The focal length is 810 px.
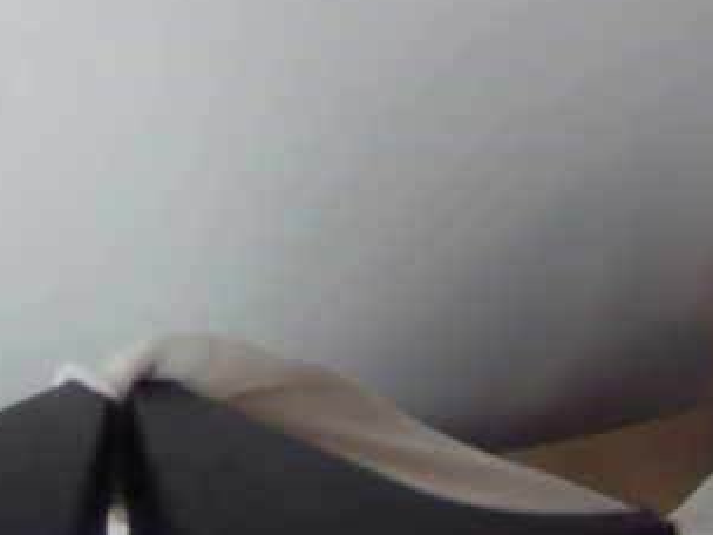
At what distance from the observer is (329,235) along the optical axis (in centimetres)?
61.4

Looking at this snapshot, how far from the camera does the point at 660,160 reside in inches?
29.72

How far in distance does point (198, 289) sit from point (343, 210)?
0.405 ft

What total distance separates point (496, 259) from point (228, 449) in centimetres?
65.1

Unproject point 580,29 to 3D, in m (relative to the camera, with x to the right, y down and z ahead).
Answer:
(0.192, -0.185, 0.629)

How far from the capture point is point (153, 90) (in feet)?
1.622

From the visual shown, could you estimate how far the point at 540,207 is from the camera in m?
0.705

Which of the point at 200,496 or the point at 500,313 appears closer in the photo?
the point at 200,496

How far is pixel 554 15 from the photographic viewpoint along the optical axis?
61.0 centimetres

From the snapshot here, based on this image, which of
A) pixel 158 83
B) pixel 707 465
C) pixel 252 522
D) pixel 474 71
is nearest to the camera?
pixel 252 522

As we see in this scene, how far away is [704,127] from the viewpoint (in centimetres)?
76.7

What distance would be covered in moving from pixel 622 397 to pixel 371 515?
3.100 feet

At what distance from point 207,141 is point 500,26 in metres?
0.242

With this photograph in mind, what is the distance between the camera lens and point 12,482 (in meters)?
0.059

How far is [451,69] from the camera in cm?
58.9

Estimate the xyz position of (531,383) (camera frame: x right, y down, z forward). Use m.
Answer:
(0.186, 0.120, 0.828)

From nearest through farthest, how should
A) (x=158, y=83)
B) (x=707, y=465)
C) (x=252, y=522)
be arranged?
(x=252, y=522), (x=158, y=83), (x=707, y=465)

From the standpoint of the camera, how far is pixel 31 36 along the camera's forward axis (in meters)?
0.442

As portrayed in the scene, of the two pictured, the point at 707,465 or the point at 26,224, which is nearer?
the point at 26,224

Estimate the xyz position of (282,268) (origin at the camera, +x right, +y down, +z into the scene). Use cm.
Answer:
(-5.6, 0.1, 61.0)

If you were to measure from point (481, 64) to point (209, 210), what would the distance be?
23.4 centimetres

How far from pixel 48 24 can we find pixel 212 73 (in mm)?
112
